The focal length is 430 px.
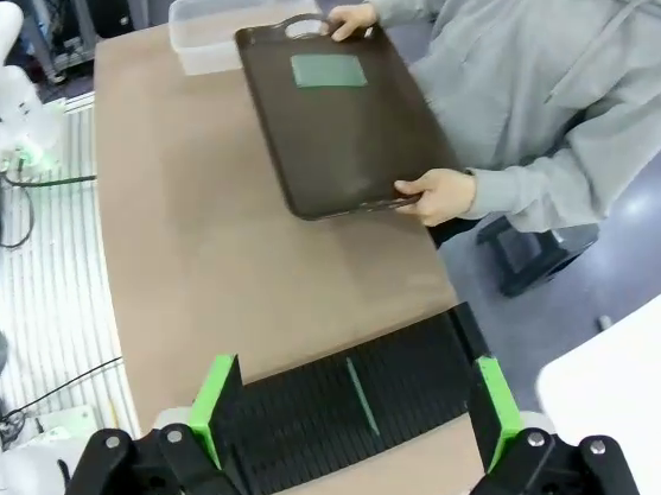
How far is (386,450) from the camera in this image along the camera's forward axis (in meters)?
0.62

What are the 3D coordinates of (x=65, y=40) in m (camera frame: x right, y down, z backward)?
(-1.344, -1.036, -1.670)

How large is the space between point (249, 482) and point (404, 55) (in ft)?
7.19

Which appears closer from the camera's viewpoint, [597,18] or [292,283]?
[597,18]

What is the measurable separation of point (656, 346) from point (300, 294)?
32.70 inches

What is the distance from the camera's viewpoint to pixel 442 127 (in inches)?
26.77

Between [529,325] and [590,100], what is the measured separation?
1402mm

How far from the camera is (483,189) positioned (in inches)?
22.63

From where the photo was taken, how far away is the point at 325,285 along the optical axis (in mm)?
733

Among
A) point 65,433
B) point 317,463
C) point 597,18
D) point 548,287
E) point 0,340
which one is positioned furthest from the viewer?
point 548,287

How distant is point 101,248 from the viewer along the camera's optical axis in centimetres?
83.8

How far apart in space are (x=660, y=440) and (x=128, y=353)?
111.5 cm

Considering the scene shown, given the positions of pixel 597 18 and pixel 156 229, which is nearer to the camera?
pixel 597 18

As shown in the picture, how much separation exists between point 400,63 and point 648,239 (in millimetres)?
2103

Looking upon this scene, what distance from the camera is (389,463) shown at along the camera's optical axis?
62.2 cm

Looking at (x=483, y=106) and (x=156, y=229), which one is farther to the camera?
(x=156, y=229)

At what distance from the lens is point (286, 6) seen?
946 mm

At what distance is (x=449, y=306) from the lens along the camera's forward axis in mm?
747

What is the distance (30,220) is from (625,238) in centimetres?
257.0

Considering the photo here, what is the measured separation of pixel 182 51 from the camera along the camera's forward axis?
773 millimetres

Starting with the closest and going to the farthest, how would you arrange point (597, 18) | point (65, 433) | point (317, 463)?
point (597, 18)
point (317, 463)
point (65, 433)

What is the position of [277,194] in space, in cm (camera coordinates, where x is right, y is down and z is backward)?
(-10.0, -10.0, -78.8)

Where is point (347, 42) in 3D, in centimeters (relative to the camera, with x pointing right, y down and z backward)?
(2.8, -38.1, -72.7)
